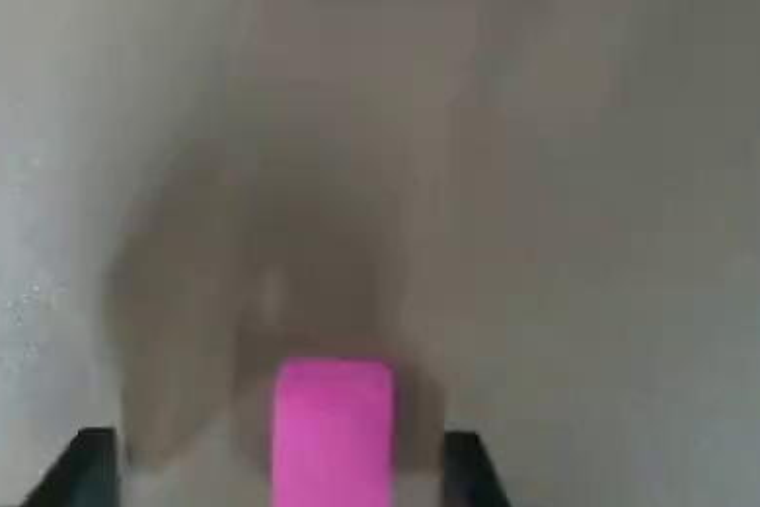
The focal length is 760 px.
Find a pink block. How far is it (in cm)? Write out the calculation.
Location: (334, 404)
Endpoints: (273, 448), (390, 448)
Size in pixels = 390 - 273 = 117 px
Actual size ~ 2.2 cm
Depth = focal length * actual size / size in pixels = 760 * 2.2 / 117 = 14.3 cm
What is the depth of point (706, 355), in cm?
15.1
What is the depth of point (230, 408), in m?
0.16
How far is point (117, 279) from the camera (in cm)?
15.5
